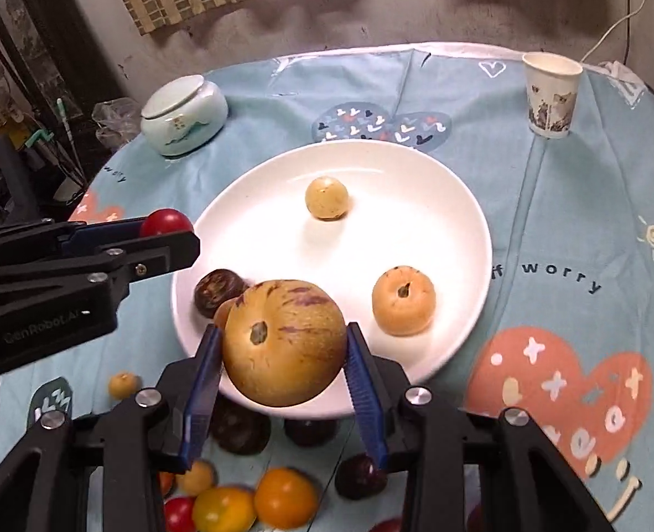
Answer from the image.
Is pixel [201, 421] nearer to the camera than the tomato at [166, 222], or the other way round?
Pixel [201, 421] is nearer.

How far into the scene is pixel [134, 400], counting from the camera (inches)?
The depth is 2.8 inches.

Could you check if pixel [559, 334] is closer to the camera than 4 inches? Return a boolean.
False

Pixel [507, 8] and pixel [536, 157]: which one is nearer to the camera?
Pixel [536, 157] is nearer the lens.

